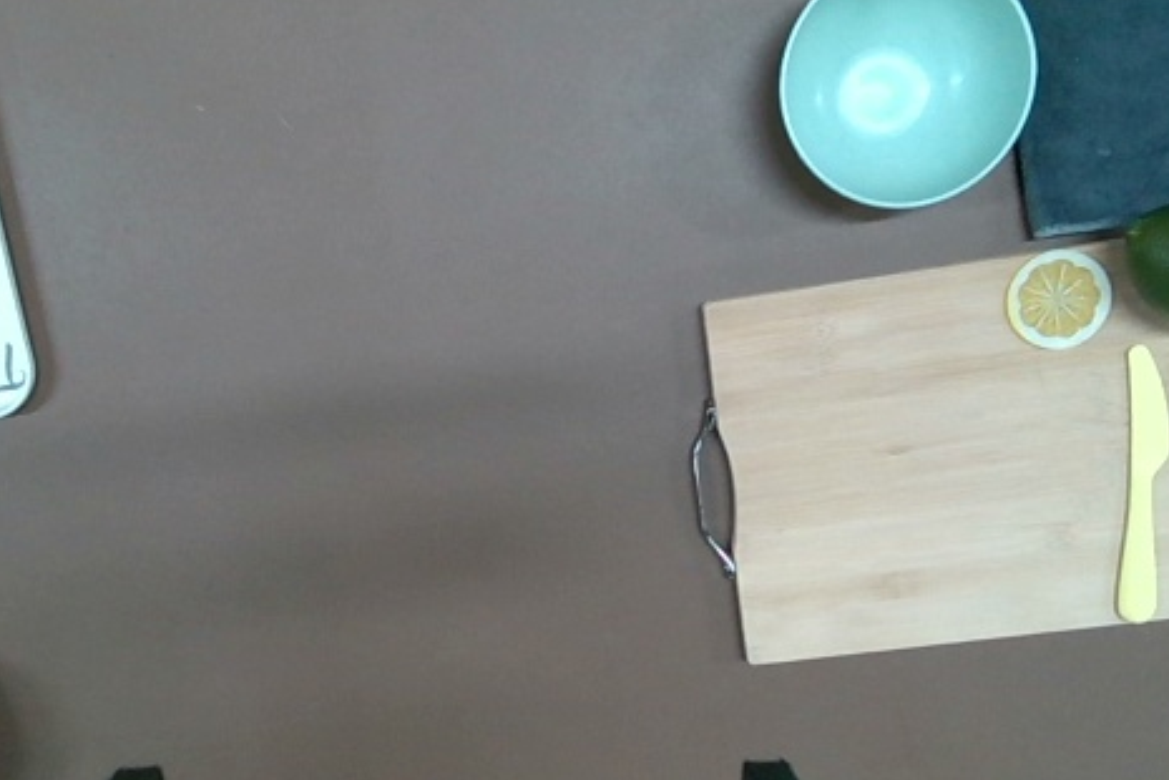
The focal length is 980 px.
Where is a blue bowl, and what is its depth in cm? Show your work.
Pixel: (911, 56)
Edges: (780, 78), (1034, 78)
Size in pixels = 1034 − 780 = 254 px
Actual size ≈ 13.2 cm
Distance from the camera = focal length × actual size ÷ size in pixels = 980 × 13.2 ÷ 254 = 50.9 cm
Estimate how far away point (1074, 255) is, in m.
0.56
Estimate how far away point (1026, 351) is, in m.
0.58
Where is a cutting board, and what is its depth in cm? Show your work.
Pixel: (928, 464)
Edges: (984, 263), (1027, 632)
Size in pixels = √((1027 − 984)² + (632 − 263)²) = 371 px
Actual size ≈ 23.4 cm
Distance from the camera = focal length × actual size ÷ size in pixels = 980 × 23.4 ÷ 371 = 61.8 cm
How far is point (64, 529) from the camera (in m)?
0.66
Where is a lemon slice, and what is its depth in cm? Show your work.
Pixel: (1057, 300)
Edges: (1006, 299), (1109, 299)
Size in pixels = 1109 − 1006 = 103 px
Actual size ≈ 5.9 cm
Distance from the camera = focal length × actual size ÷ size in pixels = 980 × 5.9 ÷ 103 = 56.1 cm
